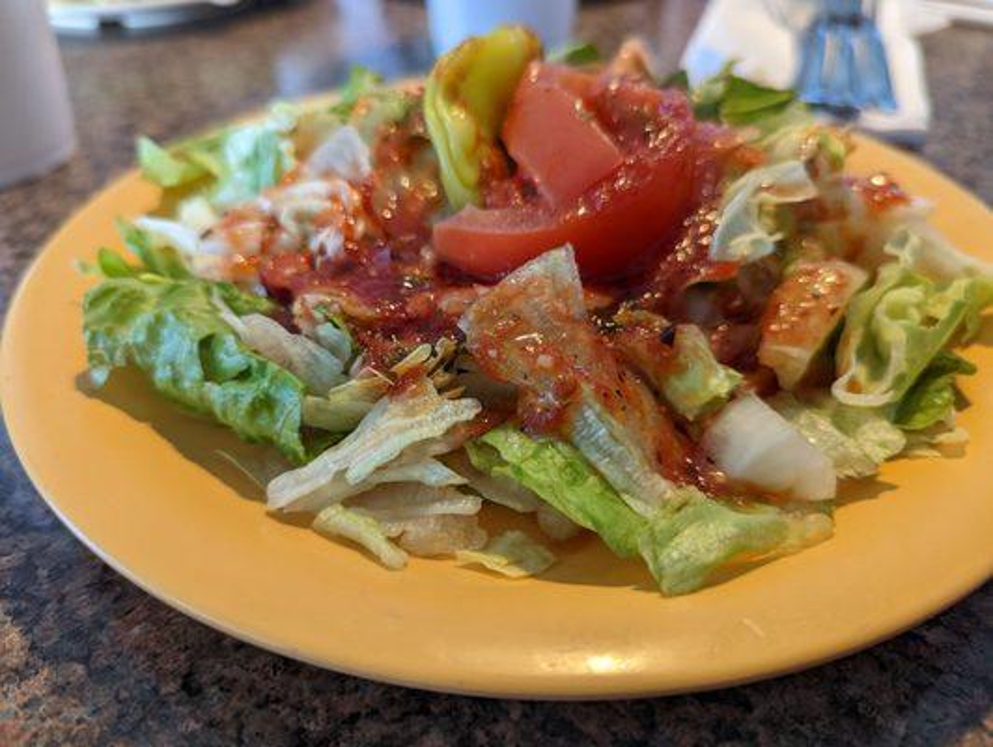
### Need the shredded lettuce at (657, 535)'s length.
In the real world, the longest dimension of the shredded lettuce at (657, 535) is about 7.1 cm.

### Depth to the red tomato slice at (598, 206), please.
The red tomato slice at (598, 206) is at a depth of 32.5 cm.

